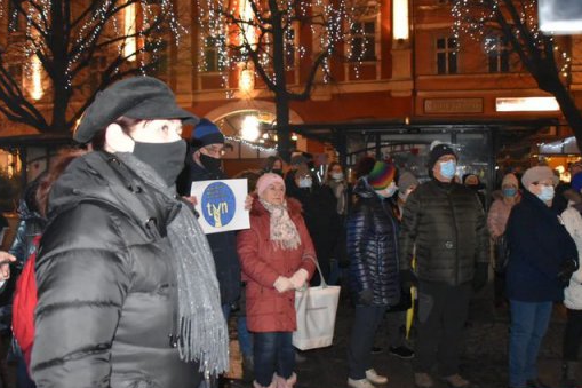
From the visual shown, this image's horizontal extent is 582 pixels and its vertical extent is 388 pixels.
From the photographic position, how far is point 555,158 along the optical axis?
2014 centimetres

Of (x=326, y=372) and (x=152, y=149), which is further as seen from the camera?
(x=326, y=372)

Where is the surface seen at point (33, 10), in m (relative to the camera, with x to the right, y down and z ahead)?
(-8.03, -5.71, 19.86)

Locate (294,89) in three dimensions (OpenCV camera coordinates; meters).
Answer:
(0.14, -4.31, 26.22)

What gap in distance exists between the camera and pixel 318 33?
25.5 meters

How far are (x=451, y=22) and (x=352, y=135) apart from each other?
1471 centimetres

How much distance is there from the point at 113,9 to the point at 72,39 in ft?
5.72

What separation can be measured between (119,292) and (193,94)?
26.9 metres

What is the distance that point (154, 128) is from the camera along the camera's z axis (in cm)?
222

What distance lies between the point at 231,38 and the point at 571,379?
70.0ft

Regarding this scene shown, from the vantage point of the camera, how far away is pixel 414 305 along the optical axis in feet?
23.6

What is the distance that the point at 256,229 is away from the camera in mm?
5051

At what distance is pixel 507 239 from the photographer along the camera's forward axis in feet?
18.1

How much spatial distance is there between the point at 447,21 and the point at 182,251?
24792mm

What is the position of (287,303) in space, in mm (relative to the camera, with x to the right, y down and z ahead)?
(-26, 864, 5000)

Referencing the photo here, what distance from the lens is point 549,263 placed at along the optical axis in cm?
510

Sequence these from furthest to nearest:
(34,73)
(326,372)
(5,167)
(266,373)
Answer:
1. (34,73)
2. (5,167)
3. (326,372)
4. (266,373)

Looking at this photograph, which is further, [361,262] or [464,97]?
[464,97]

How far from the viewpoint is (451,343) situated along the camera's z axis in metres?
5.68

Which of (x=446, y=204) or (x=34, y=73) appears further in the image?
(x=34, y=73)

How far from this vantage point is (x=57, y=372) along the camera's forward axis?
178cm

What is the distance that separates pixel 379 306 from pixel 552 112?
20893mm

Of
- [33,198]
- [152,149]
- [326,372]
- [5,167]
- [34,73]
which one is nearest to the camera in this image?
[152,149]
